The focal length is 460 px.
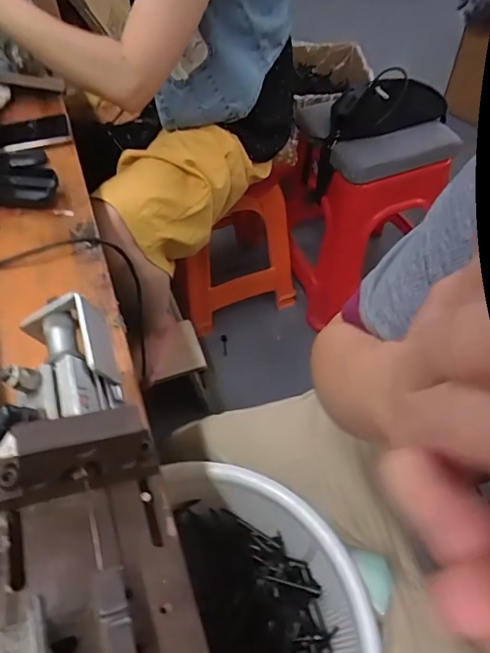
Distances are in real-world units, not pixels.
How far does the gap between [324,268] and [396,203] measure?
227mm

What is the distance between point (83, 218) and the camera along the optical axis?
21.55 inches

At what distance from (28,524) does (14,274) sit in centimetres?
29.4

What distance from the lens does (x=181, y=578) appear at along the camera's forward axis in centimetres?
29.7

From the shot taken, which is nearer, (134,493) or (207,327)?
(134,493)

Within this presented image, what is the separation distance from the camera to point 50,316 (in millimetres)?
358

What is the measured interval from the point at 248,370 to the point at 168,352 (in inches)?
12.26

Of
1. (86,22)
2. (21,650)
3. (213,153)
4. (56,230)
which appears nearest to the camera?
(21,650)

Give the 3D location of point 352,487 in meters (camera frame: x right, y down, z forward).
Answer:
(0.122, 0.183, 0.516)

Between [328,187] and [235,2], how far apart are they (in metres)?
0.41

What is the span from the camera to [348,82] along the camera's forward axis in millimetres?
1467

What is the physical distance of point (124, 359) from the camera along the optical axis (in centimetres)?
42.3

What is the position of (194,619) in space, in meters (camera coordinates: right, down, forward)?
(-0.031, 0.183, 0.285)

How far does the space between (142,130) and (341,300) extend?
2.101 feet

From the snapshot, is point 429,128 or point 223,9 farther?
point 429,128

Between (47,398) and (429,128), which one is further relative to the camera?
(429,128)

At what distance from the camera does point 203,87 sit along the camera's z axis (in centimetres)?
78.6

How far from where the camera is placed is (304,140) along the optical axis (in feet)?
3.79

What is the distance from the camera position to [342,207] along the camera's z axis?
104.9cm

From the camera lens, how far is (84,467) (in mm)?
288

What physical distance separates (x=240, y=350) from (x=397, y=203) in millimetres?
569

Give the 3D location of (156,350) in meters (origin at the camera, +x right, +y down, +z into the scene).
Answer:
(-0.202, 0.053, 1.039)

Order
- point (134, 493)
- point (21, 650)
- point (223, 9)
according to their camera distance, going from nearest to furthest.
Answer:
point (21, 650)
point (134, 493)
point (223, 9)
